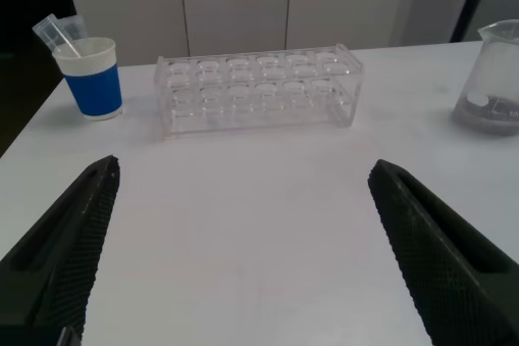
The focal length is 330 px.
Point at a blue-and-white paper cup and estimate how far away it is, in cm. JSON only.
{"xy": [89, 69], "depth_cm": 40.4}
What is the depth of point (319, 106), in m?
0.406
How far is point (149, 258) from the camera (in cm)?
27.6
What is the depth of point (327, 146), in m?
0.380
